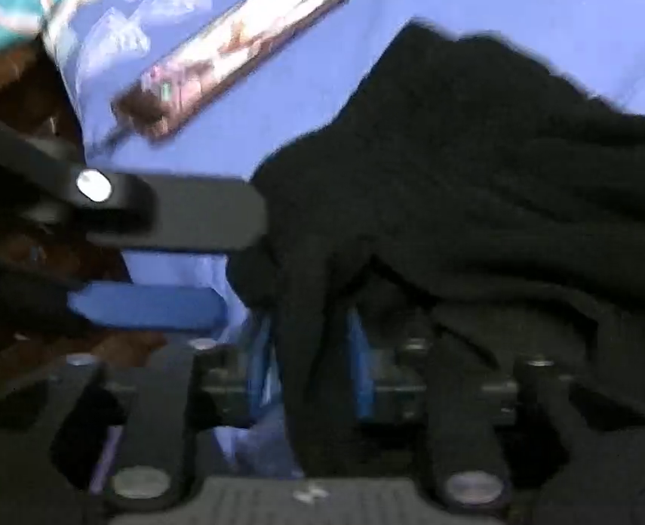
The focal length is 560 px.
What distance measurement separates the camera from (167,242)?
0.400 ft

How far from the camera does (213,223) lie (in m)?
0.128

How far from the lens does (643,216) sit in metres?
0.137

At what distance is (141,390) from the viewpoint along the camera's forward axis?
80 millimetres

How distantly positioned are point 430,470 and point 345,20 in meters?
0.325

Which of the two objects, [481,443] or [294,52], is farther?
[294,52]

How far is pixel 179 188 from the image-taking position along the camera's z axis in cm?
12.5

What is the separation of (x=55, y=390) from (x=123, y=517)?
0.095ft

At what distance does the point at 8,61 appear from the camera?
564 mm

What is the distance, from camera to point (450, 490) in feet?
0.193

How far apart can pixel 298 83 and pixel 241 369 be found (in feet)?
0.805

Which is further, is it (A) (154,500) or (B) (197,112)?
(B) (197,112)

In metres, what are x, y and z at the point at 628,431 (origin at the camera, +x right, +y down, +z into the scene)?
(0.041, 0.024, 0.065)

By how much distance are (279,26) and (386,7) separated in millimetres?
73

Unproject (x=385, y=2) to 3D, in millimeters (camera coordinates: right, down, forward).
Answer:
(42, -167, 333)

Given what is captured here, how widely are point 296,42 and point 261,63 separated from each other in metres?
0.027

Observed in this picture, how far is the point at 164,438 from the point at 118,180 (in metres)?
0.064

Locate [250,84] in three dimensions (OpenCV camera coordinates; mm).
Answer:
(-43, -106, 323)

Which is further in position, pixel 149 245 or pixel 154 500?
pixel 149 245

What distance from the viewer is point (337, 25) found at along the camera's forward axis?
0.334 metres

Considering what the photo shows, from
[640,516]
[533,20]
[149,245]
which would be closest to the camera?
[640,516]

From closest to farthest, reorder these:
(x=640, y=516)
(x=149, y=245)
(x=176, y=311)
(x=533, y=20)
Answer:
(x=640, y=516) → (x=149, y=245) → (x=176, y=311) → (x=533, y=20)

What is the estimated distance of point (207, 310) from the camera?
0.655ft
